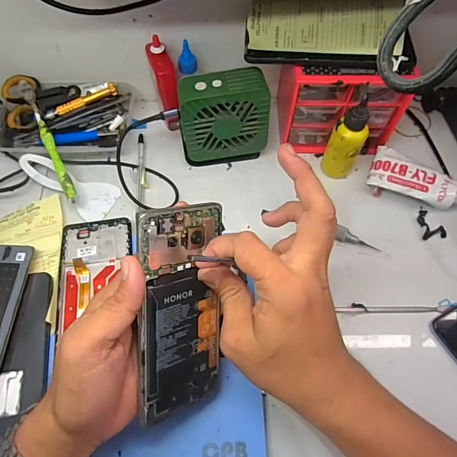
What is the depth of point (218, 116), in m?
0.410
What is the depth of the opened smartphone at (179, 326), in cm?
28.3
